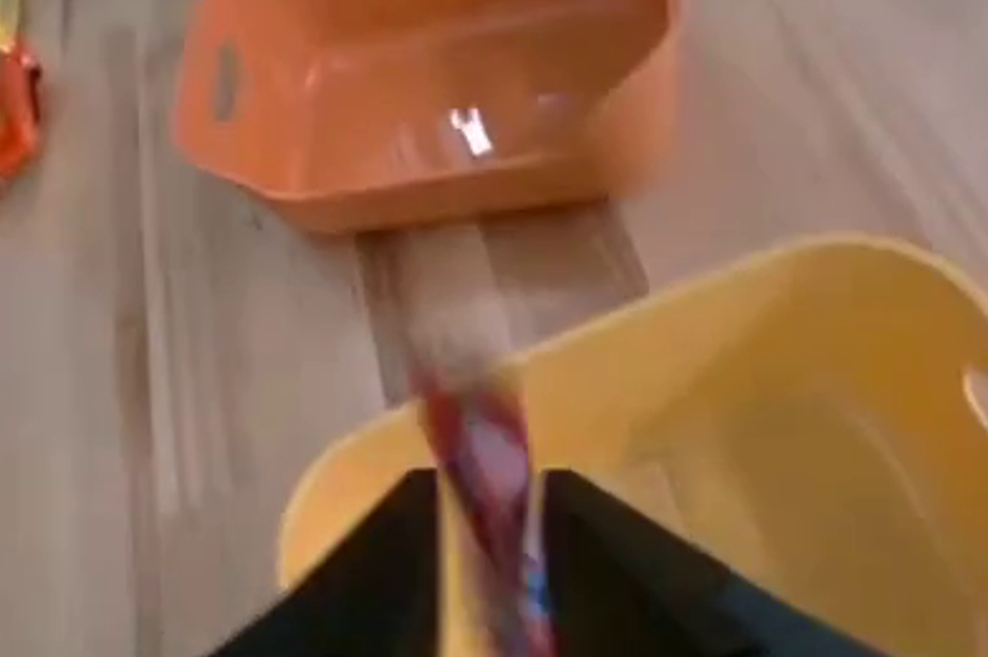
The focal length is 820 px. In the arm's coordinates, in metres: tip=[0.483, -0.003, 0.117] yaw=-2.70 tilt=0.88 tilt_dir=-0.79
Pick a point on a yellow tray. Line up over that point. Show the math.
Yellow tray: at (807, 403)
Spot straight below the gripper: (640, 627)
Error right in the picture ≈ 0.049 m
Error up in the picture ≈ 0.049 m
Picture right, in the arm's axes = (cos(yaw), sin(yaw)) = (cos(-2.70), sin(-2.70)) = (-0.904, -0.427)
Picture up, in the arm's axes = (-sin(yaw), cos(yaw)) = (0.427, -0.904)
Move = error right × picture right + error up × picture up = 0.049 × (-0.904, -0.427) + 0.049 × (0.427, -0.904) = (-0.023, -0.065) m
Target = tip + move = (0.483, -0.003) + (-0.023, -0.065) = (0.460, -0.068) m
Length of the move = √((-0.023)² + (-0.065)²) = 0.069 m
Lined up before moving (within 0.02 m)? 0.069 ≥ 0.02, so no
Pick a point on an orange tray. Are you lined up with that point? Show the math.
Orange tray: at (425, 54)
Spot straight below the gripper: (640, 627)
Error right in the picture ≈ -0.054 m
Error up in the picture ≈ 0.210 m
Picture right, in the arm's axes = (cos(yaw), sin(yaw)) = (cos(-2.70), sin(-2.70)) = (-0.904, -0.427)
Picture up, in the arm's axes = (-sin(yaw), cos(yaw)) = (0.427, -0.904)
Move = error right × picture right + error up × picture up = -0.054 × (-0.904, -0.427) + 0.210 × (0.427, -0.904) = (0.138, -0.167) m
Target = tip + move = (0.483, -0.003) + (0.138, -0.167) = (0.621, -0.170) m
Length of the move = √(0.138² + (-0.167)²) = 0.217 m
Lined up (within 0.02 m)? 0.217 ≥ 0.02, so no
